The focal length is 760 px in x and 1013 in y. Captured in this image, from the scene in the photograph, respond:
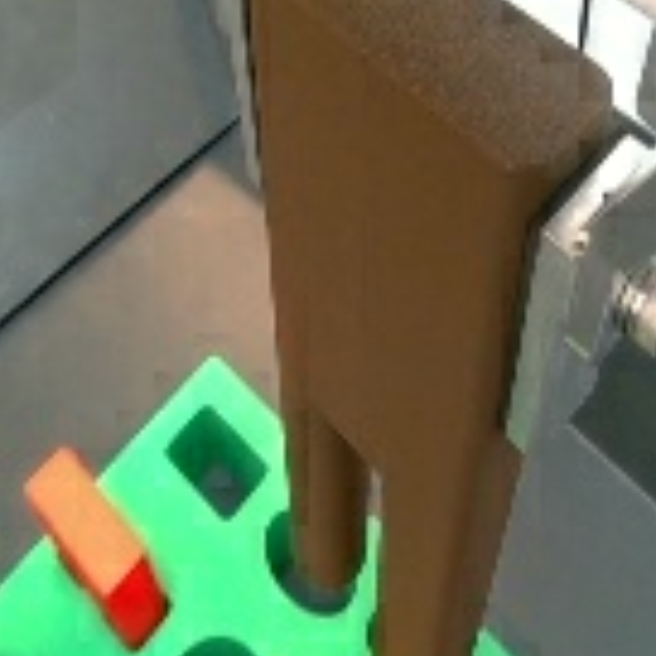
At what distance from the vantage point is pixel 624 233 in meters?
0.101

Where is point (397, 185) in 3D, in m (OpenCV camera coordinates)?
(0.011, -0.016, 0.117)

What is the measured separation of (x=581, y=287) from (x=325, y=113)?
46 millimetres

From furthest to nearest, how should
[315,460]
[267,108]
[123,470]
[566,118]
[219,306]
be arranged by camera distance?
1. [219,306]
2. [123,470]
3. [315,460]
4. [267,108]
5. [566,118]

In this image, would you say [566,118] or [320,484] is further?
[320,484]

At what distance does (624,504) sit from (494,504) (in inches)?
13.59

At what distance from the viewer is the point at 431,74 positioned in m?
0.107

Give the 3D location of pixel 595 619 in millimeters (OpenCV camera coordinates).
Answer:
(156, 128, 422)

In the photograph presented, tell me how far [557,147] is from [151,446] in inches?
14.07

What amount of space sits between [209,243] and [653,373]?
314 mm

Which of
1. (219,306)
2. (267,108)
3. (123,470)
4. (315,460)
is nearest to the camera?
(267,108)

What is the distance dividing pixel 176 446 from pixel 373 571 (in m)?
0.127

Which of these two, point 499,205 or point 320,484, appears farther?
point 320,484

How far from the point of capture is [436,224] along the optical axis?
0.113m

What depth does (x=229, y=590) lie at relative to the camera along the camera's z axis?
38.4cm

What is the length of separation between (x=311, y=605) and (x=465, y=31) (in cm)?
35.3

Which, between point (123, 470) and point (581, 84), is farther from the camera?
point (123, 470)

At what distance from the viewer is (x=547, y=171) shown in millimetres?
99

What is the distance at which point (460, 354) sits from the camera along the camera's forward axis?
122 millimetres

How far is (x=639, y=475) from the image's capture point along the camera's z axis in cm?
46.0

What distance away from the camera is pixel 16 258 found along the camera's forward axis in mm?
534

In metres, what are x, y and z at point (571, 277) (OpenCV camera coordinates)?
(0.033, -0.005, 0.102)

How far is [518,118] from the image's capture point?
0.334ft
